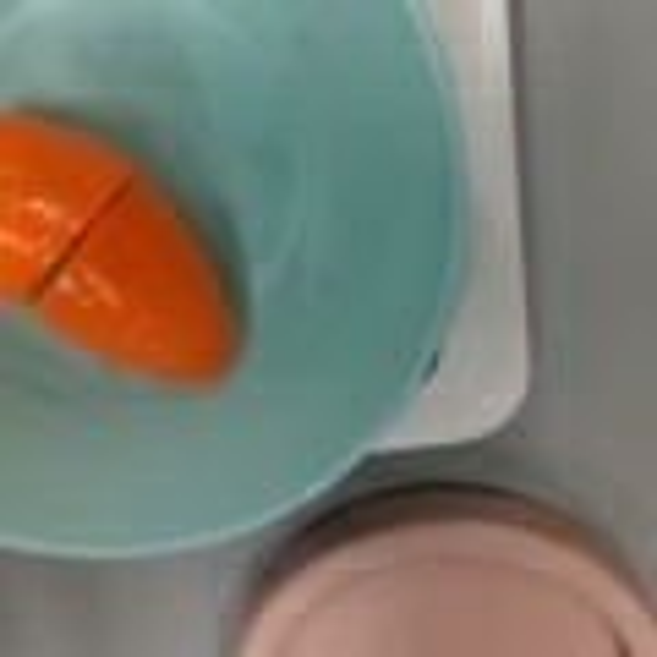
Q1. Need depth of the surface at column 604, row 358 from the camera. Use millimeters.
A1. ~224 millimetres.

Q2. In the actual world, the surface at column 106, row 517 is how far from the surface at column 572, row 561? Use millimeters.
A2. ~127 millimetres.

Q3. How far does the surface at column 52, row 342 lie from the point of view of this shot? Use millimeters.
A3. ~185 millimetres.

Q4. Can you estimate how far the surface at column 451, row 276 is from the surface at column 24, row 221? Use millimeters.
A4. ~77 millimetres.

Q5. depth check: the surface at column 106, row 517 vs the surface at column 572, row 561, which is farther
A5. The surface at column 572, row 561.

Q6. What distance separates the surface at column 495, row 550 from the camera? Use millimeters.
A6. ~227 millimetres.

